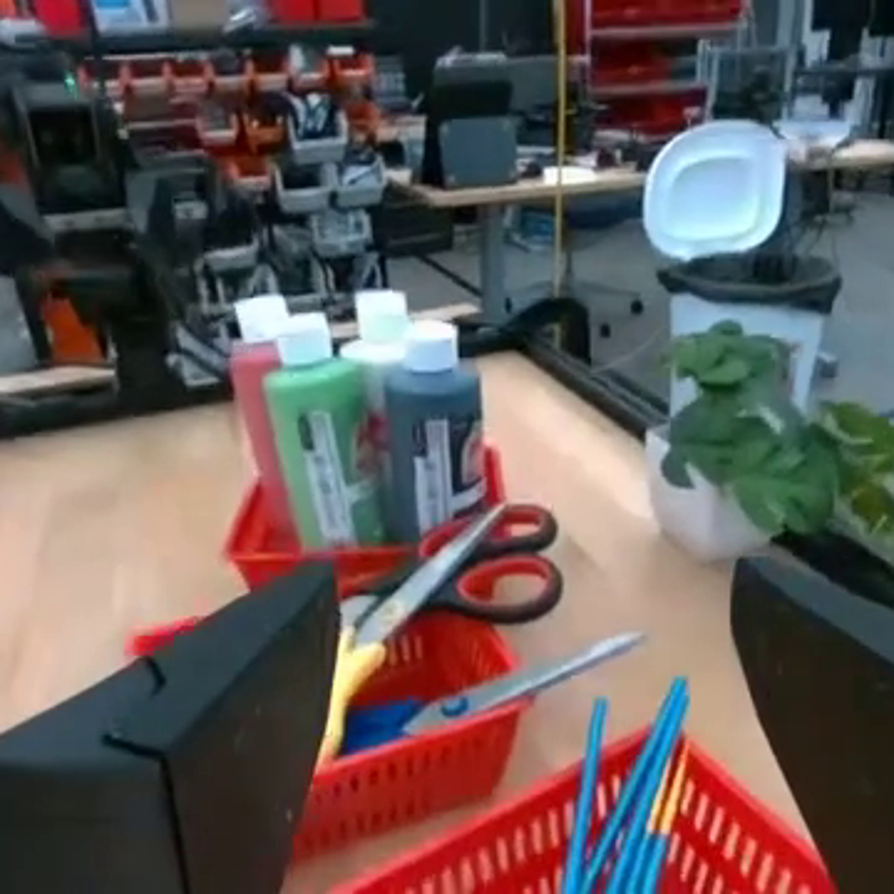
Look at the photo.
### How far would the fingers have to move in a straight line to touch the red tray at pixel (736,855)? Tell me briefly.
The distance separating the red tray at pixel (736,855) from the fingertips is 21.3 cm.

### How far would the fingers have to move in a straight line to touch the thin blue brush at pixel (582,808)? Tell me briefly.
The distance separating the thin blue brush at pixel (582,808) from the fingertips is 18.9 cm.

